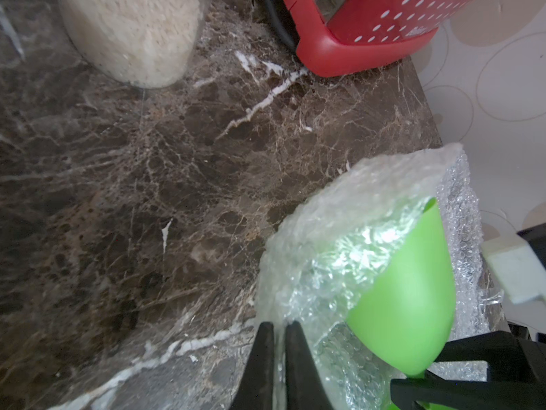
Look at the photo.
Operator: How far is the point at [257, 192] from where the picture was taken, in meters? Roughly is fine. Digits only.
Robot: 0.17
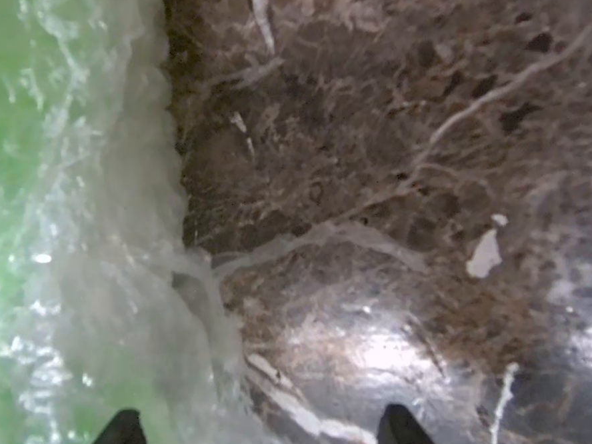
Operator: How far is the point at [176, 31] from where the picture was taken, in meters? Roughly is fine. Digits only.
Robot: 0.11
